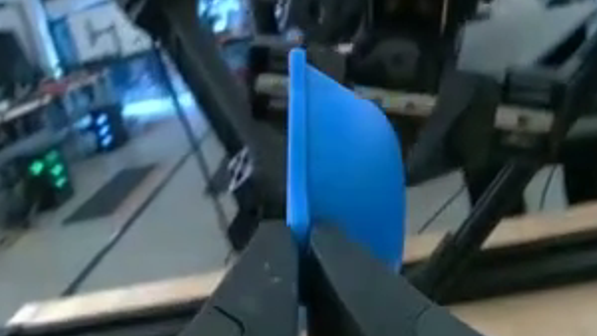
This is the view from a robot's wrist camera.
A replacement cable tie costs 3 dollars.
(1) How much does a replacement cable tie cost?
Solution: A replacement cable tie costs 3 dollars.
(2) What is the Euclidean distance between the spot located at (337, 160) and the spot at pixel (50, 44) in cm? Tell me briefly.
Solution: Straight line: 567.5cm.
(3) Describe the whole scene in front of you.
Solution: A thin, curved blue object stands upright at the tips of your dark gripper fingers. Behind it is a blurry room with black mechanical equipment, light wooden edges and a grey floor. On the left are a desk and dark boxes with glowing lights.
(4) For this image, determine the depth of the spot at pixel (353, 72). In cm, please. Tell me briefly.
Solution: Close to 39.2cm.
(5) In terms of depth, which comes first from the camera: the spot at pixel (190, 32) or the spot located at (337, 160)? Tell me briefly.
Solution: Looks like the spot located at (337, 160).
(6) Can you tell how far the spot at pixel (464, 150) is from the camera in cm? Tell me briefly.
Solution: Somewhere near 37.1cm.
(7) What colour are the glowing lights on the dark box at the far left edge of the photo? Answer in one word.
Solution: Green
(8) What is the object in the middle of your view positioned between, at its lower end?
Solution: Your two dark gripper fingers
